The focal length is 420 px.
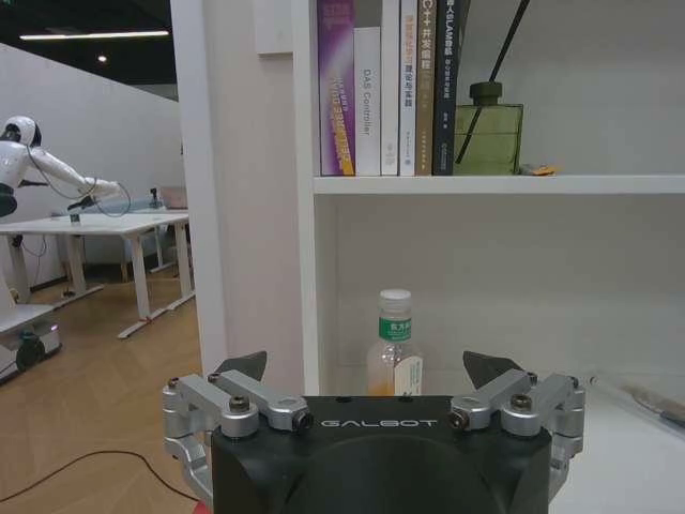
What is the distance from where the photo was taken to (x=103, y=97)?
14.641ft

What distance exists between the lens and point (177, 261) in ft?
15.756

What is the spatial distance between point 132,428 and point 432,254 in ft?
5.655

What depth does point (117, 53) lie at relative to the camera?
546.7 centimetres

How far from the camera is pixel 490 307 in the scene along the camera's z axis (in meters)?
0.724

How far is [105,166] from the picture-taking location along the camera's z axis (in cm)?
443.9

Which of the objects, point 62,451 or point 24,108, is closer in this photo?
point 62,451

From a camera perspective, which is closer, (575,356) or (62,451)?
(575,356)

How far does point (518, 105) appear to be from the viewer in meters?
0.534

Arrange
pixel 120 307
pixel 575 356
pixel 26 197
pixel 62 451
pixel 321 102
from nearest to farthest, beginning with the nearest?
pixel 321 102 → pixel 575 356 → pixel 62 451 → pixel 120 307 → pixel 26 197

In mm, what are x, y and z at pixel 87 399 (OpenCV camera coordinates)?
(-1273, 685, 2070)

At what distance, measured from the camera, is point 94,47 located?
545.9cm

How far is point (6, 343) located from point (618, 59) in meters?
2.825

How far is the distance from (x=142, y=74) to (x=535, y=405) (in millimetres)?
6497

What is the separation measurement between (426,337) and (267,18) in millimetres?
588

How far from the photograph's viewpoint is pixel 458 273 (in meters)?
0.717

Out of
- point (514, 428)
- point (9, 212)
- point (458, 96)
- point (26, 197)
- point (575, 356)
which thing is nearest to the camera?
point (514, 428)

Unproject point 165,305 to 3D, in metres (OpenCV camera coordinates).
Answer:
(-1.451, 0.355, 3.411)

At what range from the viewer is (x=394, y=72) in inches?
19.02

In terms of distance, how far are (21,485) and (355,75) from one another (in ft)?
6.145

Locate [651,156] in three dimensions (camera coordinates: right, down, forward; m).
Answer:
(0.478, -0.164, 0.649)

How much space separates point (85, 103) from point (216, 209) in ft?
14.843

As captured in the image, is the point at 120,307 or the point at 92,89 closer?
the point at 120,307
